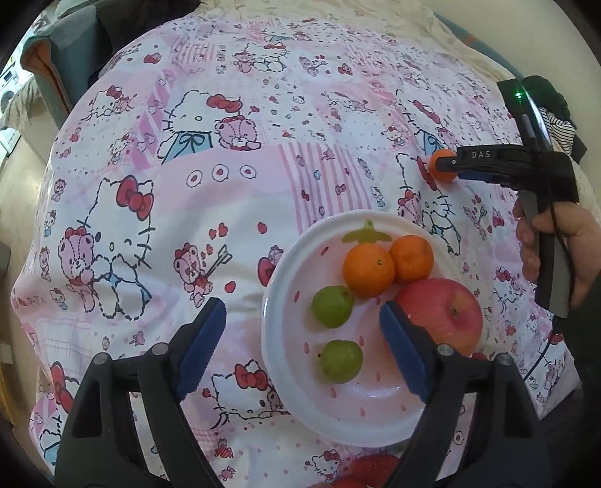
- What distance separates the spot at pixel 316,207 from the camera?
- The depth is 19.8cm.
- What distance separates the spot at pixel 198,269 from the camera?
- The depth is 16.6cm.
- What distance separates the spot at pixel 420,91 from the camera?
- The depth is 33.5cm.
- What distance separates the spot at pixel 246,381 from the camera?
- The depth is 13.5cm.
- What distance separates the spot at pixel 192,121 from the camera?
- The depth is 20.6cm.
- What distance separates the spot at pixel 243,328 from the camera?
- The depth is 15.2cm.
